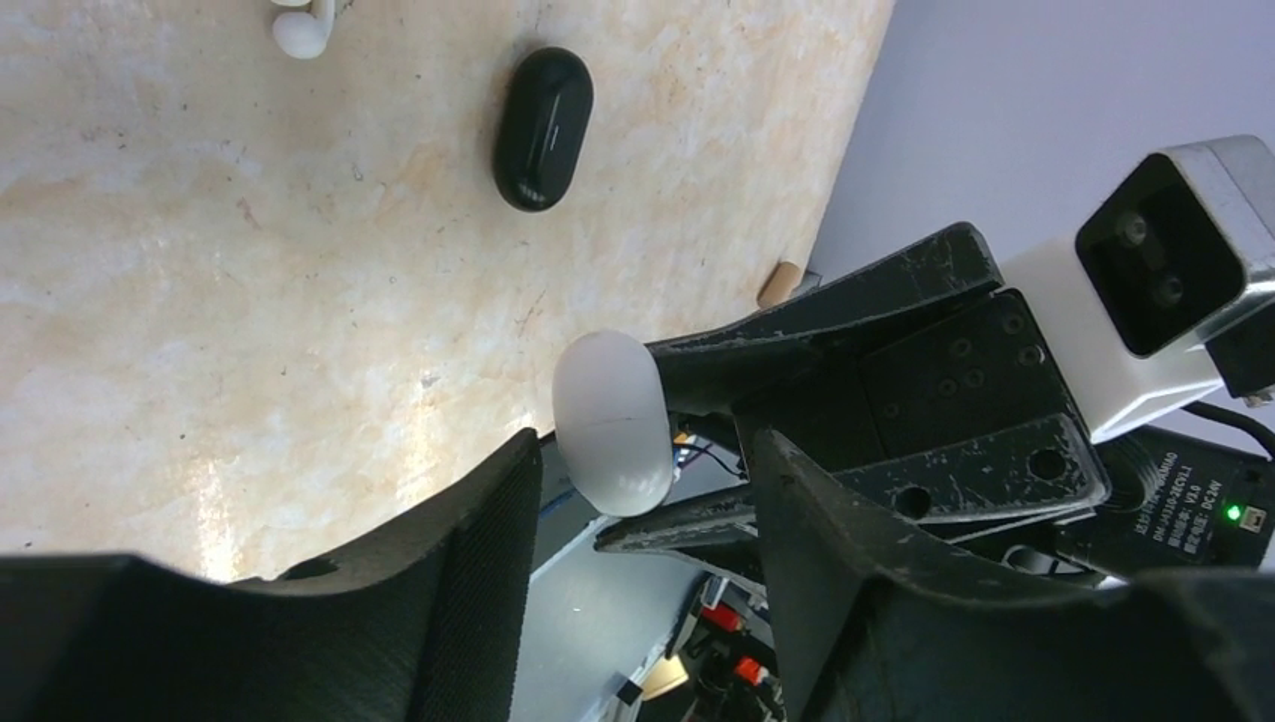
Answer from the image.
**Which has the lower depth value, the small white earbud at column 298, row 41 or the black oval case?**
the small white earbud

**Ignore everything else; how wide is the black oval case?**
about 3.4cm

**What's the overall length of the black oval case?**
about 6.6cm

